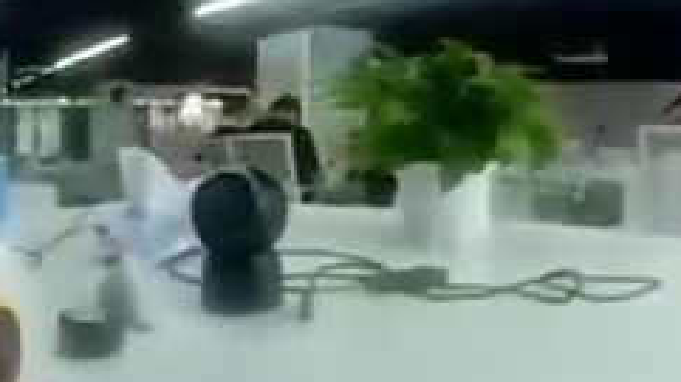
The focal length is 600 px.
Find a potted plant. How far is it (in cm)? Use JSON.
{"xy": [447, 114], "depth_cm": 83.1}
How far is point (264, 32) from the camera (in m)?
4.981
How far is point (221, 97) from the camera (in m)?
4.999
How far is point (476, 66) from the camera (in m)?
0.823
